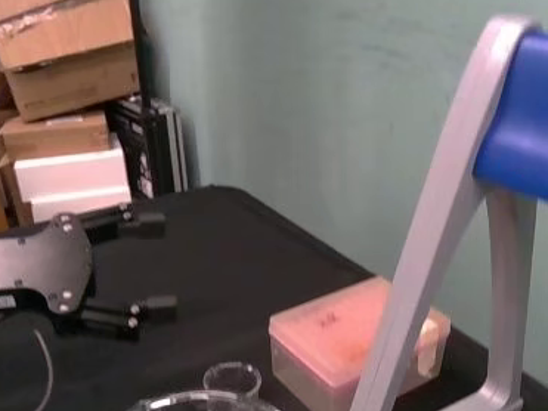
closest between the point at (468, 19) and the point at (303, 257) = point at (303, 257)
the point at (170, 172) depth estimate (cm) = 172.5
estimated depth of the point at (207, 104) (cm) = 157.6
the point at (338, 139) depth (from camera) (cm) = 108.6
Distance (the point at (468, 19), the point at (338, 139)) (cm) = 35.7
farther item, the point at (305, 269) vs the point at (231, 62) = point at (231, 62)
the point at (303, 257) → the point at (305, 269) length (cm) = 2.7
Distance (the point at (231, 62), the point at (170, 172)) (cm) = 45.2
